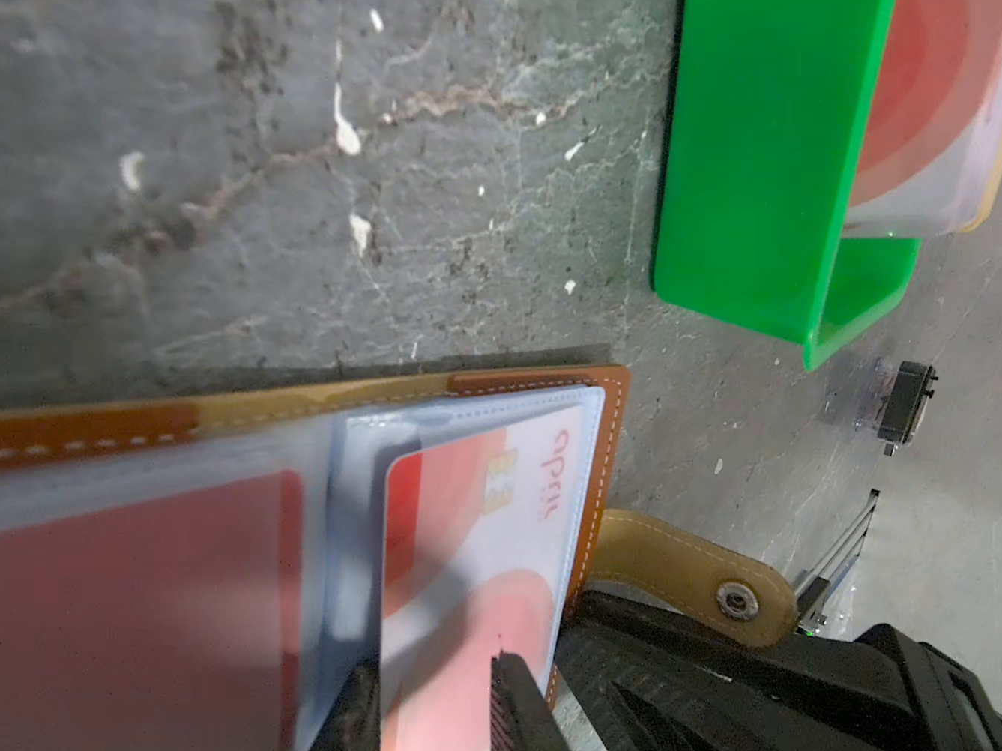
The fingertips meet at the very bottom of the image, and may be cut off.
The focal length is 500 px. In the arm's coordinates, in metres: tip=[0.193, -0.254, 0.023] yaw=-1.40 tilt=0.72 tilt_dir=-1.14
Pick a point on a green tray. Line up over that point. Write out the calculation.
Green tray: pixel (783, 43)
Going straight down, the gripper lands at: (416, 676)
Error right in the image ≈ 0.072 m
Error up in the image ≈ 0.109 m
Image right, in the arm's axes = (cos(yaw), sin(yaw)) = (cos(-1.40), sin(-1.40)) = (0.170, -0.985)
Image up, in the arm's axes = (-sin(yaw), cos(yaw)) = (0.985, 0.170)
Move = error right × image right + error up × image up = 0.072 × (0.170, -0.985) + 0.109 × (0.985, 0.170) = (0.120, -0.052) m
Goal = tip + move = (0.193, -0.254) + (0.120, -0.052) = (0.313, -0.306) m
Distance to move = √(0.120² + (-0.052)²) = 0.131 m
Lined up already (within 0.02 m)? 0.131 ≥ 0.02, so no
